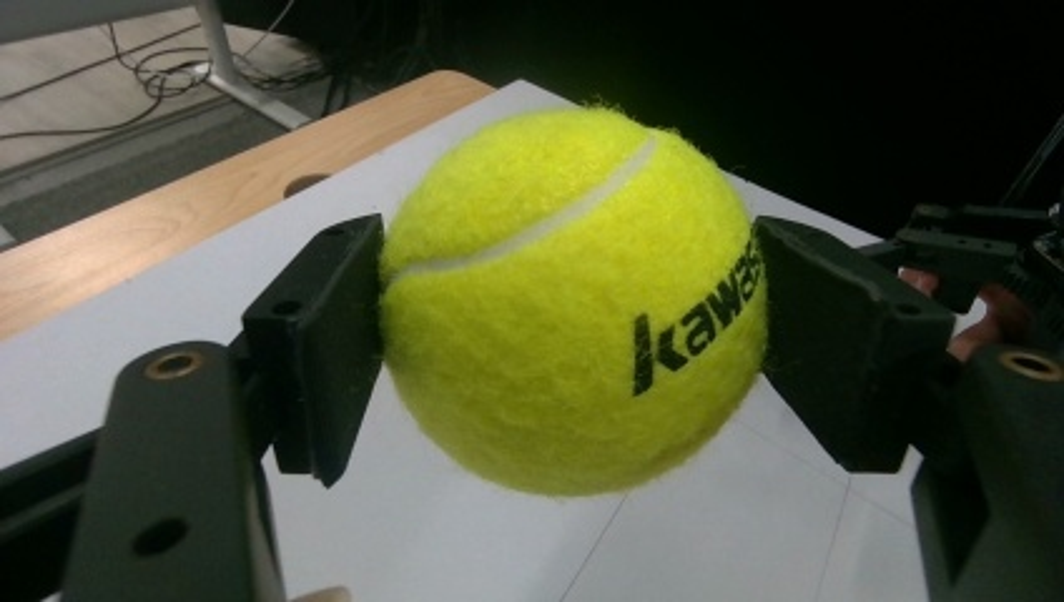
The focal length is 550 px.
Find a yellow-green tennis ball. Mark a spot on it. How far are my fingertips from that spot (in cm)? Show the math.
Where the fingertips would meet: pixel (555, 277), depth ≈ 10.8 cm
Yellow-green tennis ball: pixel (573, 274), depth ≈ 6.2 cm
Forward = object depth - fingertip depth = 6.2 - 10.8 = -4.6 cm
Right of the fingertips ≈ 0.0 cm
Down from the fingertips ≈ 0.2 cm
Straight-line distance = sqrt(forward^2 + right^2 + down^2) = sqrt((-4.6)^2 + 0.0^2 + 0.2^2) = 4.6 cm
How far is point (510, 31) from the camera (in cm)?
135.8
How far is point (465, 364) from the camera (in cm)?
6.7
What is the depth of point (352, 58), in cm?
179.5
